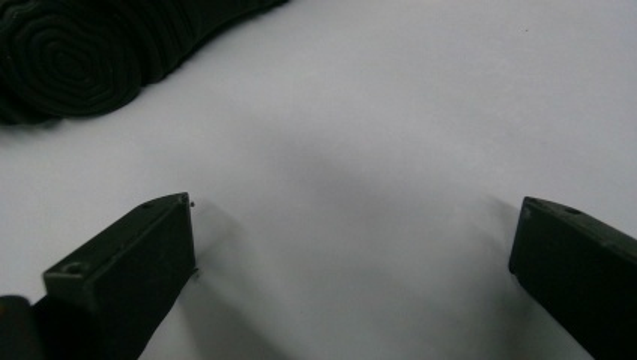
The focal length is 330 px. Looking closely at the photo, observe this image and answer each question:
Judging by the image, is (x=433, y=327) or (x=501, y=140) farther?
(x=501, y=140)

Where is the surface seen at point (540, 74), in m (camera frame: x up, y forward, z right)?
(0.043, 0.133, 0.091)

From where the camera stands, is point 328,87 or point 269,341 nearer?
point 269,341

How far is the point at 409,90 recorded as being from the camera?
130 mm

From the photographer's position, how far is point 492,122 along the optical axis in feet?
0.402

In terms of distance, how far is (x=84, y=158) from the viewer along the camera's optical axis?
0.123 m

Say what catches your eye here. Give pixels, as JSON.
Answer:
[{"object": "ridged black sole", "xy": [81, 60]}]

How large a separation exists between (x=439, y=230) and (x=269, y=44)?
0.105 m

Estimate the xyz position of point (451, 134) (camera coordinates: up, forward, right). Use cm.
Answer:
(1.7, 12.1, 4.9)

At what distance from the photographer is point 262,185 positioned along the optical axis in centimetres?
11.3

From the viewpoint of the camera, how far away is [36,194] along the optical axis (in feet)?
0.385

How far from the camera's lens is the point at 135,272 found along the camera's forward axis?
61mm

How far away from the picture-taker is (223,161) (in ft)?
0.387

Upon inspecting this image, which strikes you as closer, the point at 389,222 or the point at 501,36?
the point at 389,222

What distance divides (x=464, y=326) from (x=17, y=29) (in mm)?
173

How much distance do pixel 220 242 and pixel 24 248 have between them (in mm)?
64

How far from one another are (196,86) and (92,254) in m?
0.094

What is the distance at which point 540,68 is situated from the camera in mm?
134
